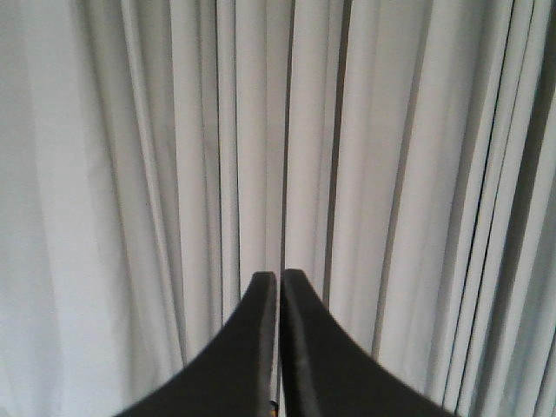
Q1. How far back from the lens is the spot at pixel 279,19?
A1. 88.0 cm

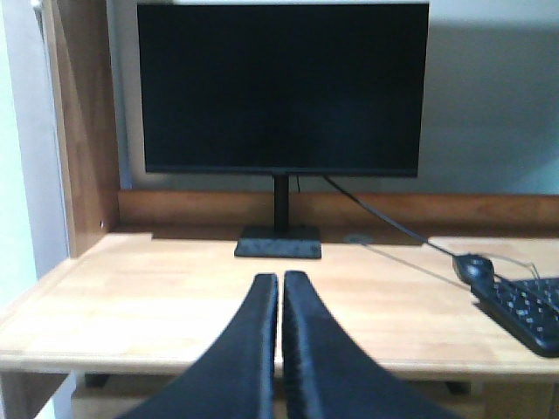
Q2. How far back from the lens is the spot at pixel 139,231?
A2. 96.3 cm

